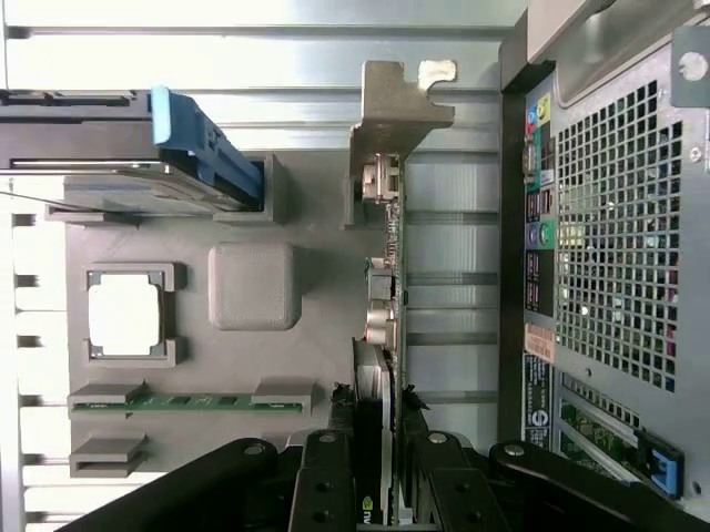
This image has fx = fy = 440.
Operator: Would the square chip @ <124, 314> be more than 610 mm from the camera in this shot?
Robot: No.
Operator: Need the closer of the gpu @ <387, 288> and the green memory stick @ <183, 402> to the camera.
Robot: gpu
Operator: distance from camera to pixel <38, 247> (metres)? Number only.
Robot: 0.285
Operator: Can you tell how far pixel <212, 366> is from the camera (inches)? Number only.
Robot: 11.1
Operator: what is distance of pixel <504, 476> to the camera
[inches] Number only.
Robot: 3.8
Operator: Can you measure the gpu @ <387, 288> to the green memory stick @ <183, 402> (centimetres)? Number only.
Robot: 18.2
